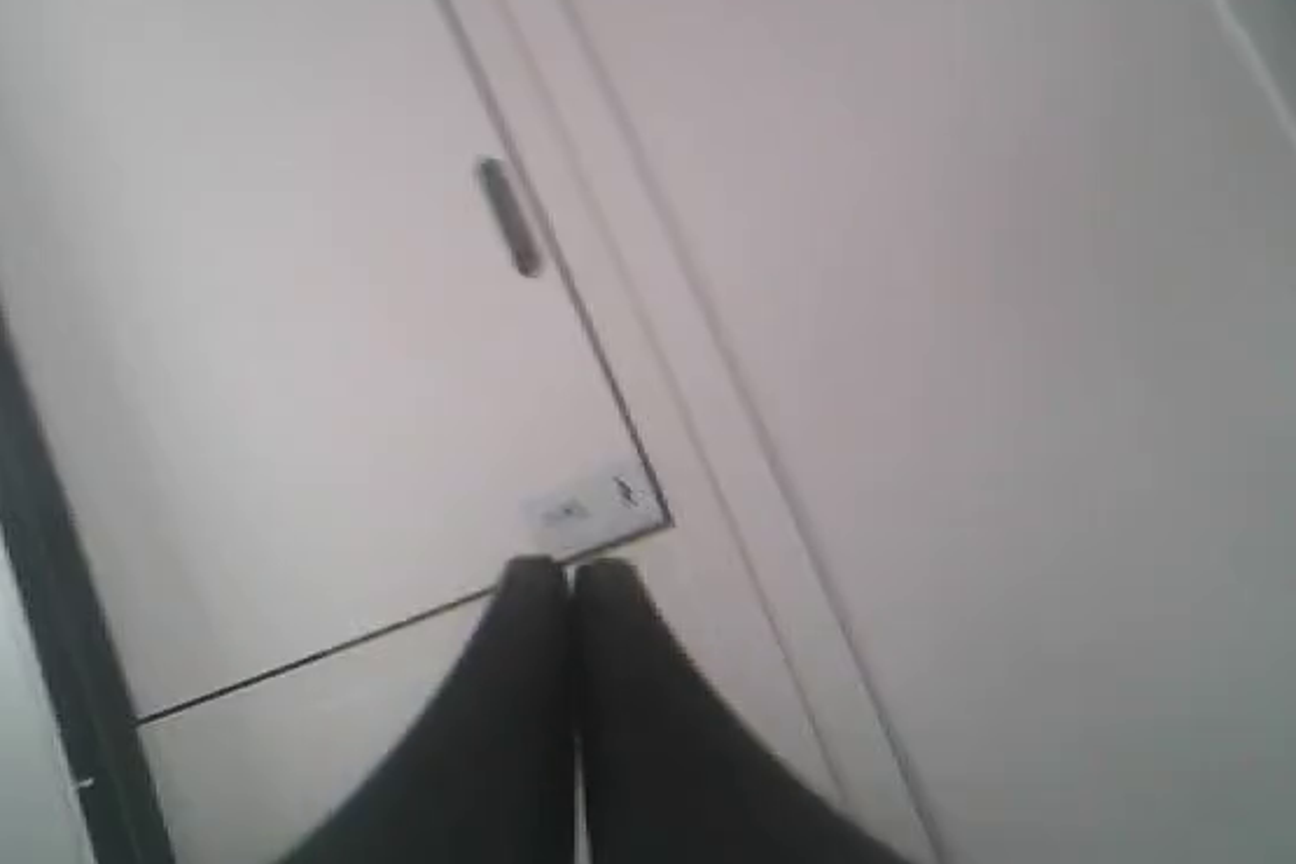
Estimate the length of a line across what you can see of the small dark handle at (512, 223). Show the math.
Real size ≈ 15.4 cm
Edges: (484, 156), (534, 277)
Size in pixels = √((534 − 484)² + (277 − 156)²) = 131 px
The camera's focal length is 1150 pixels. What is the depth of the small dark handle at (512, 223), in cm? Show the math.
Depth = focal length × real size ÷ size in pixels = 1150 × 15.4 ÷ 131 = 135.2 cm
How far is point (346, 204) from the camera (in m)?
1.376
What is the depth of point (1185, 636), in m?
1.102
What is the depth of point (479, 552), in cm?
128.9
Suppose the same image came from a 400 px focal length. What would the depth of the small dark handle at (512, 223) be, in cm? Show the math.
Depth = focal length × real size ÷ size in pixels = 400 × 15.4 ÷ 131 = 47.0 cm
